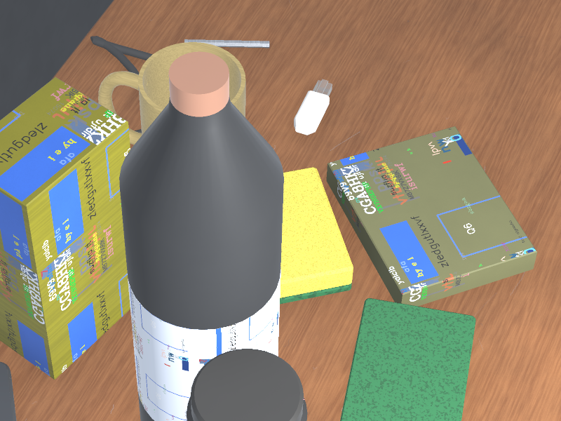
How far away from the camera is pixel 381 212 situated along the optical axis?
1.080 m

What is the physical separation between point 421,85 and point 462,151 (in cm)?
9.4

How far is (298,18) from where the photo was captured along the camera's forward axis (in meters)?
1.239

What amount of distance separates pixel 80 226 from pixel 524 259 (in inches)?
12.63

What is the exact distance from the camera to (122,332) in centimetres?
103.4

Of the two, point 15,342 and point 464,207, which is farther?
point 464,207

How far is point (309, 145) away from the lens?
1149 mm

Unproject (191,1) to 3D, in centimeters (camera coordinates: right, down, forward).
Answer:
(-7.3, -17.1, 125.0)

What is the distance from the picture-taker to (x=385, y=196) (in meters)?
1.090

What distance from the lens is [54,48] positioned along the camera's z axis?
1.989 metres

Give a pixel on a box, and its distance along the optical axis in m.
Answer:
[61,226], 0.915 m

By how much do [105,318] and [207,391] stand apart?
0.209 metres

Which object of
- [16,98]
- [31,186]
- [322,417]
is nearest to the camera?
[31,186]

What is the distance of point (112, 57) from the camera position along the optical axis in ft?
3.955

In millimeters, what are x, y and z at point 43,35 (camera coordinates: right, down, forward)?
(-302, -223, 1947)

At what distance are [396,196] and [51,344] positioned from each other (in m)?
0.273

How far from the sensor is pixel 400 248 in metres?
1.060

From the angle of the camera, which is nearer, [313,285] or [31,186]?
[31,186]
